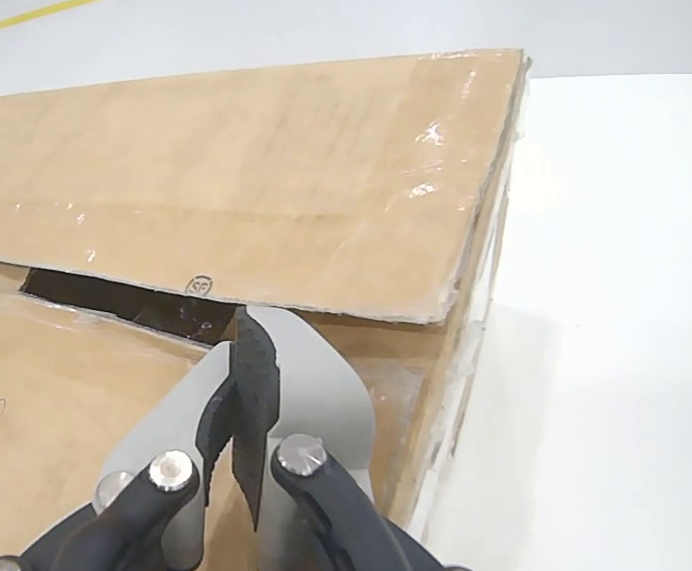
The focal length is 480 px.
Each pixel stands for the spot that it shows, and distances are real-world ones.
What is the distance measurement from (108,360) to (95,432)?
27 mm

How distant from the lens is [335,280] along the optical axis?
14.2 cm

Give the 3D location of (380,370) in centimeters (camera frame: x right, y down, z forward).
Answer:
(0.9, 2.5, 14.0)

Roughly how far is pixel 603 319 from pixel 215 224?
0.777ft

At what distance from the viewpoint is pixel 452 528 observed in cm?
24.9

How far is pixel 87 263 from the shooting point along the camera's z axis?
0.17 m

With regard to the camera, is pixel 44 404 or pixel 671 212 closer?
pixel 44 404

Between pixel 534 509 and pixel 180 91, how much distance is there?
265 millimetres

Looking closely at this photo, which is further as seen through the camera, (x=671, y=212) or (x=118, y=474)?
(x=671, y=212)

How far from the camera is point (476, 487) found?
0.26m

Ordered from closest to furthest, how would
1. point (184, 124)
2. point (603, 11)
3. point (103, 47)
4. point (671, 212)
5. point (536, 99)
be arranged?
point (184, 124)
point (671, 212)
point (536, 99)
point (603, 11)
point (103, 47)

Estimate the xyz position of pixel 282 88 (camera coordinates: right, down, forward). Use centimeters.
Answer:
(-2.6, -7.7, 19.4)

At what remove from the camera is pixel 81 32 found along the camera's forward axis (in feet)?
6.85

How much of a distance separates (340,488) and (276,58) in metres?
1.74

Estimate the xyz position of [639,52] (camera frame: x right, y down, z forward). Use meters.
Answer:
(0.691, -0.552, 1.301)

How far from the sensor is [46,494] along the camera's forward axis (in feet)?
0.43

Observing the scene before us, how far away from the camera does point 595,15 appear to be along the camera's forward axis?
140.6cm

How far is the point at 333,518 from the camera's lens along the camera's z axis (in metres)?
0.07

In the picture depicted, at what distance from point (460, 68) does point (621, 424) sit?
0.647ft

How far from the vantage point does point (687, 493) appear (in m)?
0.24

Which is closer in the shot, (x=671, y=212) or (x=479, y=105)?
(x=479, y=105)

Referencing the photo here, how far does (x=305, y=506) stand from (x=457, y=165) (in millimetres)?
115

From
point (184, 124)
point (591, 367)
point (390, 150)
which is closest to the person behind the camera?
point (390, 150)
